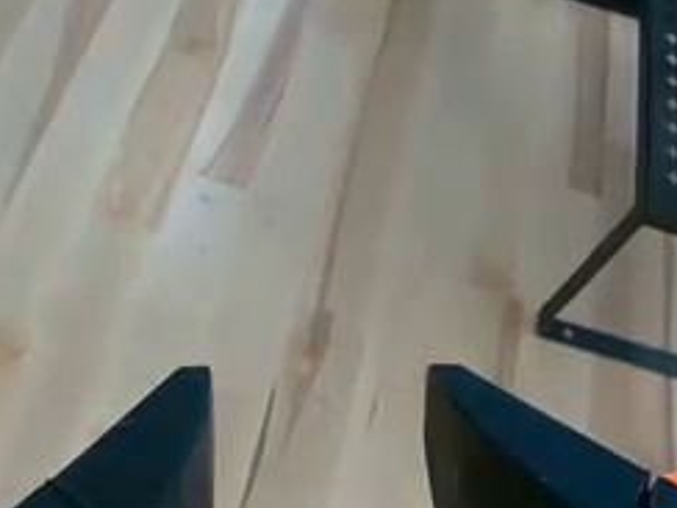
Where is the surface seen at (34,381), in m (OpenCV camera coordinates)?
(-0.158, 0.066, 0.457)

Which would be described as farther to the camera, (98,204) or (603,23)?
(603,23)

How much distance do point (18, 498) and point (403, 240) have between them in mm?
268

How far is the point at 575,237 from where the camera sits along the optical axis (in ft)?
1.942

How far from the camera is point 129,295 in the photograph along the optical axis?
1.624 feet

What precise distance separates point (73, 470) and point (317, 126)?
524 millimetres

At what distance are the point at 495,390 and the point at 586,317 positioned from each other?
18.87 inches

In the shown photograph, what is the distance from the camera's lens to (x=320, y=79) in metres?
0.611

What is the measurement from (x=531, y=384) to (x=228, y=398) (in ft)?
0.574

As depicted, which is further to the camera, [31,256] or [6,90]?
[6,90]

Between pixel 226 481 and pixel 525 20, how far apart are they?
418 millimetres

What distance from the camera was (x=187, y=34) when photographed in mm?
604

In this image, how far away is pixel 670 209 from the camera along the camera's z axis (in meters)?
0.436

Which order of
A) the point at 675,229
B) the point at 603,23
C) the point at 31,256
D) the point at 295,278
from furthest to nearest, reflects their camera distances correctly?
the point at 603,23, the point at 295,278, the point at 31,256, the point at 675,229

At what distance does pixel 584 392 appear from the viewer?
53.4 centimetres

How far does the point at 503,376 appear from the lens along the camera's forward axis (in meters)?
0.527

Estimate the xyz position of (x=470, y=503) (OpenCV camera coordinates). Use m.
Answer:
(0.013, 0.025, 0.093)

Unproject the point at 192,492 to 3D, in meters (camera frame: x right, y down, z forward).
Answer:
(-0.014, 0.022, 0.084)

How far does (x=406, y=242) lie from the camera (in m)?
0.558

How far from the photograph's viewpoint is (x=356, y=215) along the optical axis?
561mm

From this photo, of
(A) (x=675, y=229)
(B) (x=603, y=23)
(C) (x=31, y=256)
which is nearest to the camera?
(A) (x=675, y=229)

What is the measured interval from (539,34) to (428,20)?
0.280 feet
